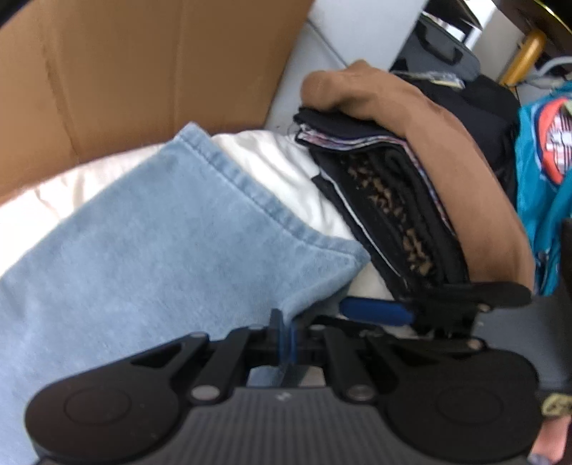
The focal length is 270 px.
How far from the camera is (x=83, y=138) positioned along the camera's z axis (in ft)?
0.717

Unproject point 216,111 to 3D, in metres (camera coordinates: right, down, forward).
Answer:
(-0.074, -0.160, 0.264)

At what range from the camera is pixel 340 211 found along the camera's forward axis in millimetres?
252

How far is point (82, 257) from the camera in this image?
0.531ft

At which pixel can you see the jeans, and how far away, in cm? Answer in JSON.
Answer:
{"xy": [161, 250], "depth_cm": 18.4}

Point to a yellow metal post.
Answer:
(522, 57)

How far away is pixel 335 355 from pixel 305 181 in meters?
0.212

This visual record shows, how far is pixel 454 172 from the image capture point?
5.79 inches

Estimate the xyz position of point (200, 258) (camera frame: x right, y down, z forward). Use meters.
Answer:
(-0.060, 0.004, 0.189)

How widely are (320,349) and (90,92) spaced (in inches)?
11.89

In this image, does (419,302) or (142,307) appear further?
(142,307)

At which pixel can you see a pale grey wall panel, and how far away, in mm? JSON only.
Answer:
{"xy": [361, 32], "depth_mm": 261}

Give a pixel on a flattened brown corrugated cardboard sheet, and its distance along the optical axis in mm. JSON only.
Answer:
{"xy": [136, 68], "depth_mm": 181}

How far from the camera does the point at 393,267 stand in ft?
0.723

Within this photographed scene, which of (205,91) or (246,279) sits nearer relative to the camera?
(246,279)

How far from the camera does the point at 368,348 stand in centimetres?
9.3

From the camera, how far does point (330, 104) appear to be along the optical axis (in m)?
0.212

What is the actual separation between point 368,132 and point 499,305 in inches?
6.35

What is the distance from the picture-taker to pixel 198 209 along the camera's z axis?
0.208 meters

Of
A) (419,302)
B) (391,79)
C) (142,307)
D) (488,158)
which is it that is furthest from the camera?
(488,158)

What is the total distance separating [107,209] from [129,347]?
0.381 feet
